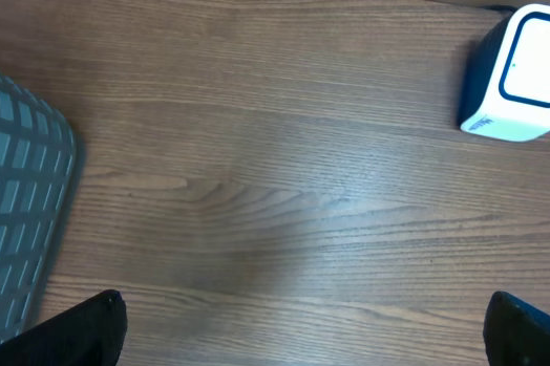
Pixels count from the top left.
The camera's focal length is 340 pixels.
1. Would the hand remain short of the grey plastic basket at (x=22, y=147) following a 10 cm forward move along its axis?
Yep.
2. Give me the side offset to the grey plastic basket, measured from the fingertips. Answer in cm. Round it. Positive means right.
-23
